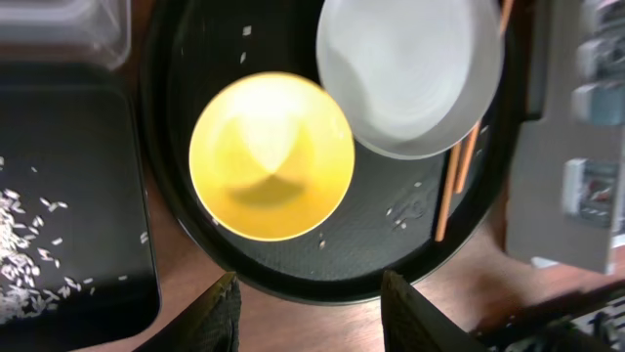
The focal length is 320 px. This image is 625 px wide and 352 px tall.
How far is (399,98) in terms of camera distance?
0.301 meters

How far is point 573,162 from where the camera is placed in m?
0.312

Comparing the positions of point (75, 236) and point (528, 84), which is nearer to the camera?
point (75, 236)

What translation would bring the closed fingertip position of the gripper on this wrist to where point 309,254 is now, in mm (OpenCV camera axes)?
(-3, 40, 205)

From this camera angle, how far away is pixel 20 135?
214 mm

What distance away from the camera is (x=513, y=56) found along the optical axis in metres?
0.325

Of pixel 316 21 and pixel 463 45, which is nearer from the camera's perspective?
pixel 316 21

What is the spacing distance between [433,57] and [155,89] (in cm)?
24.8

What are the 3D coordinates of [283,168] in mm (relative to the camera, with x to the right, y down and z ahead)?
(-26, -7, 276)

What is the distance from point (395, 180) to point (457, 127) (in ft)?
0.257

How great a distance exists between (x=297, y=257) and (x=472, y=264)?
0.730ft

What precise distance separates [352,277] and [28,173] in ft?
0.913

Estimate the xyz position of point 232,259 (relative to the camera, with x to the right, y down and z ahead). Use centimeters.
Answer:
(-6.8, 7.0, 26.8)

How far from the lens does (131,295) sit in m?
0.255

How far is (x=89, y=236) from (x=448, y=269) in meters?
0.357

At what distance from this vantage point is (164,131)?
9.43 inches

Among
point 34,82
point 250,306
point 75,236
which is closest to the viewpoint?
point 34,82

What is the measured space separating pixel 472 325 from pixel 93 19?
1.611 feet

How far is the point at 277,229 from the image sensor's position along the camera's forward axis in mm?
246

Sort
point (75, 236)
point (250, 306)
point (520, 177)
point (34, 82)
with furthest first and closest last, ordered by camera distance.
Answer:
point (520, 177) > point (250, 306) > point (75, 236) > point (34, 82)

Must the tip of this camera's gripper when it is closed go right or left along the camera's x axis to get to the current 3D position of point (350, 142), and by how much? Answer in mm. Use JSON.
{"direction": "right", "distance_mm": 29}

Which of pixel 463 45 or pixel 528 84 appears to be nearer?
pixel 463 45

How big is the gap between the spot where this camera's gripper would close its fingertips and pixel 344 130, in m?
0.165

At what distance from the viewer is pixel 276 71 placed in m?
0.263

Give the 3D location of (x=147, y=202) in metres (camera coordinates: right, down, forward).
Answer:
(-0.130, 0.020, 0.248)

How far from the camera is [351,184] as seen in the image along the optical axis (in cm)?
30.3

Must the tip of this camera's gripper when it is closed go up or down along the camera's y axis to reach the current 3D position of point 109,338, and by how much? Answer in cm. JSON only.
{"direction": "down", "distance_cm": 8.1}
